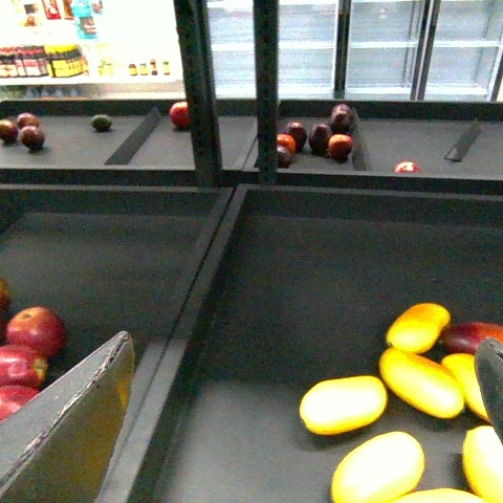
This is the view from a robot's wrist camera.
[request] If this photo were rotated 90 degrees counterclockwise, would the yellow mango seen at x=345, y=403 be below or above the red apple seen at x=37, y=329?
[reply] Above
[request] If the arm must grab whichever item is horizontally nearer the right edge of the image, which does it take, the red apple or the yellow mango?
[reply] The yellow mango
